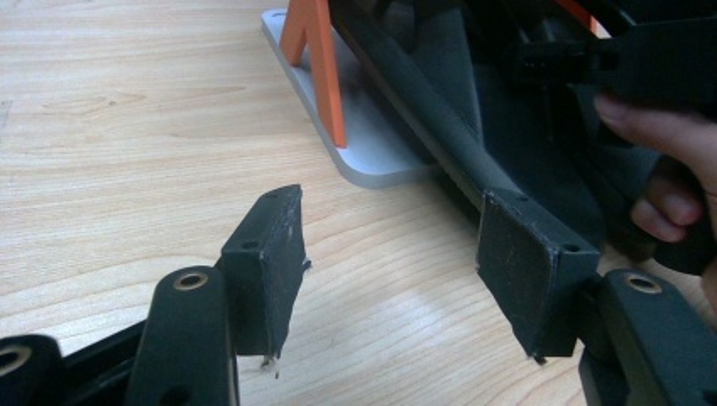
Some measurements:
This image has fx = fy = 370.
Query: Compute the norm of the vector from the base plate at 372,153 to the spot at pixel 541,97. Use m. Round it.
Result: About 0.12 m
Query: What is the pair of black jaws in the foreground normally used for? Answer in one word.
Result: Gripping
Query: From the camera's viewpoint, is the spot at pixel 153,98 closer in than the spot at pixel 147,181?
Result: No
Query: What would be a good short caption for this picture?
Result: Open gripper over a wooden surface
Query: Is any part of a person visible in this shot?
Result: Yes, part of a hand can be seen on the right side.
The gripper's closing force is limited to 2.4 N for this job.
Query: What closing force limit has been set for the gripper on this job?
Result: The closing force is limited to 2.4 N.
